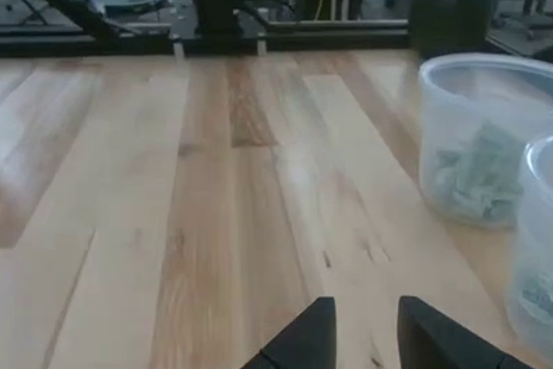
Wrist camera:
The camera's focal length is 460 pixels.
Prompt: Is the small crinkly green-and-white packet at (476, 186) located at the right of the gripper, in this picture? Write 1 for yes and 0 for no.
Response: 1

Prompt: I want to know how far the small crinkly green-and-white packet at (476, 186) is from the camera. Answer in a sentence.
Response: It's about 0.287 meters away.

